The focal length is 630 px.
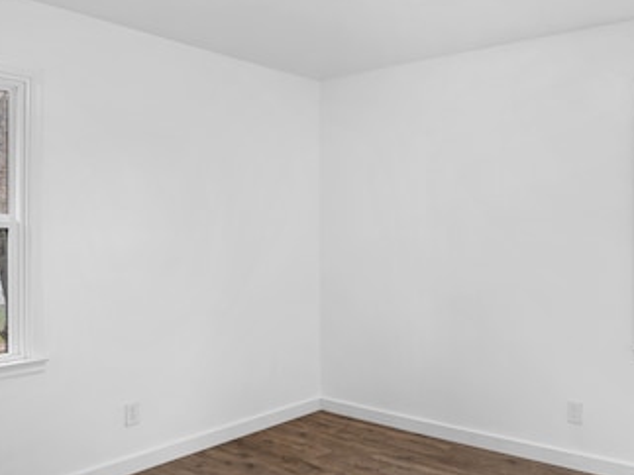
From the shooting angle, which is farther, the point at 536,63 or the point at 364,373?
the point at 364,373

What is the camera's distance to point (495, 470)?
11.4ft

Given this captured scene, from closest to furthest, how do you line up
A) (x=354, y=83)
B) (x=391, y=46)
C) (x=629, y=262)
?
(x=629, y=262), (x=391, y=46), (x=354, y=83)

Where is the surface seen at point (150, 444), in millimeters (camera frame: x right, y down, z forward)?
(-958, 1229, 3901)

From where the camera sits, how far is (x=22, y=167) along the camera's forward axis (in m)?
3.44

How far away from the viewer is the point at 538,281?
358 centimetres

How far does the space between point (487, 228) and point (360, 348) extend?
4.52 feet

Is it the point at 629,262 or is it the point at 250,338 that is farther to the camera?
the point at 250,338

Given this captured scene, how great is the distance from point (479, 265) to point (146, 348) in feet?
6.80

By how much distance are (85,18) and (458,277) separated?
2.59 m

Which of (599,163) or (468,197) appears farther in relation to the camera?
(468,197)

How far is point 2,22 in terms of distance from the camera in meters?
3.36

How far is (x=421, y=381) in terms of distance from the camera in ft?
13.8

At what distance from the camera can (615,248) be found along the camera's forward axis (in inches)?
128

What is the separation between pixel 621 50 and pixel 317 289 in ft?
8.97

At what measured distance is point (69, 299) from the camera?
3.59 m

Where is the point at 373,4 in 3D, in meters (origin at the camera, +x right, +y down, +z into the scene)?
(0.30, -1.19, 3.23)

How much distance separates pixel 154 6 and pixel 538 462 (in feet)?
10.8

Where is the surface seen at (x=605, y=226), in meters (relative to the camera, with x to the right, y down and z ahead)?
(1.61, -0.06, 3.28)

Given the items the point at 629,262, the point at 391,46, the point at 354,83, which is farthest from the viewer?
the point at 354,83

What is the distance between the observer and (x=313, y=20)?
11.5 ft

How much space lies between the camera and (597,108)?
10.9 ft

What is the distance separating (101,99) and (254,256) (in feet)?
4.53
